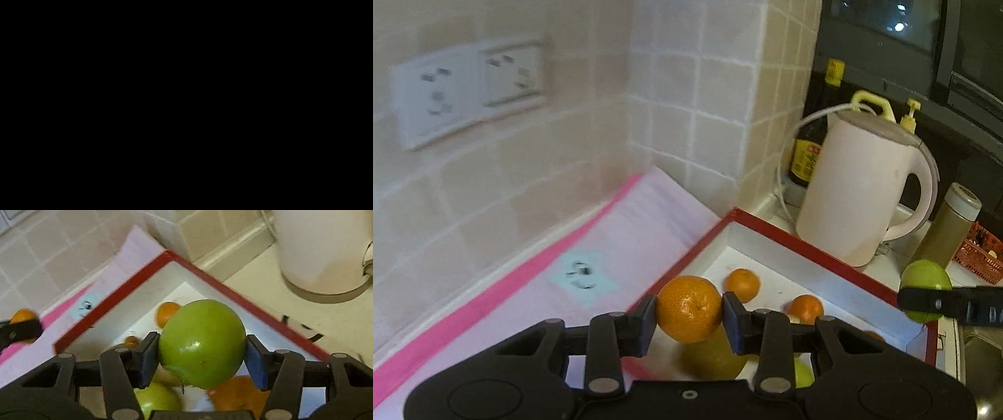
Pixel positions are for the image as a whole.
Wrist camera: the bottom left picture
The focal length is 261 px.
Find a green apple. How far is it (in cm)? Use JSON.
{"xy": [202, 343], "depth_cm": 11.6}
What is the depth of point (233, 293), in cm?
28.0
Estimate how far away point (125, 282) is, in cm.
34.8
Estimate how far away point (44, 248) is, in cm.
43.4
